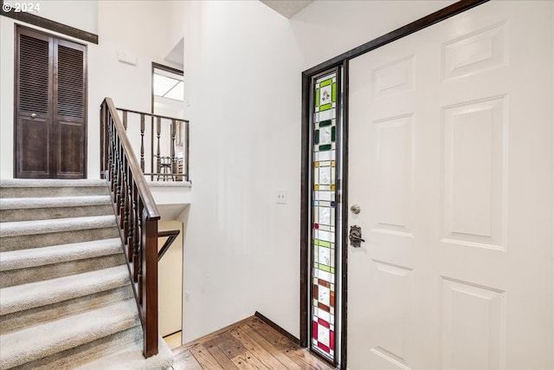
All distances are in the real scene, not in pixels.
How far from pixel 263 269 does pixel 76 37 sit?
160 inches

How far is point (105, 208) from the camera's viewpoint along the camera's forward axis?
2363 millimetres

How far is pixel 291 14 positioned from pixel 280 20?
17 centimetres

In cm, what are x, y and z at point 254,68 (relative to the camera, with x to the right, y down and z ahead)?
(-20, -101, 236)

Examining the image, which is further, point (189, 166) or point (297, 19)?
point (189, 166)

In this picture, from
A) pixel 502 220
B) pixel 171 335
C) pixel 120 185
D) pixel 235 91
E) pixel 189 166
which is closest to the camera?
pixel 502 220

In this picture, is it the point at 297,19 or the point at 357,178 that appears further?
the point at 297,19

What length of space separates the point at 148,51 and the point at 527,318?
5125mm

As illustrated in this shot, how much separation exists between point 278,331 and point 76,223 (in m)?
1.74

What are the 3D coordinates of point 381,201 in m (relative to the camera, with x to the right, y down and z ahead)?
(0.57, 0.09, 1.48)

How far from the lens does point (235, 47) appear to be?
8.66 feet

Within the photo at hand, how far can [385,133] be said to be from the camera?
1.46 metres

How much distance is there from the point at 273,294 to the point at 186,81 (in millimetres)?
2992

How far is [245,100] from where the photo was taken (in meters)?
2.47

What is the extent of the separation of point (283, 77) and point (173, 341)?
16.6 feet

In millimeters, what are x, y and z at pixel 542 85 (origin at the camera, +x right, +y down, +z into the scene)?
(984, -369, 1002)

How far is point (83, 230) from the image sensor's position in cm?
209

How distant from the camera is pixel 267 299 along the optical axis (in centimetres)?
222

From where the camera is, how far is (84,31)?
3785mm

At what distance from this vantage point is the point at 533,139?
1.02 meters

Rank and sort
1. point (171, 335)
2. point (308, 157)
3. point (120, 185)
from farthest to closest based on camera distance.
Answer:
point (171, 335) > point (120, 185) > point (308, 157)

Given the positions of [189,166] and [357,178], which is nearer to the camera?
[357,178]

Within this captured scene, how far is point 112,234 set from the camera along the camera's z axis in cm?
219
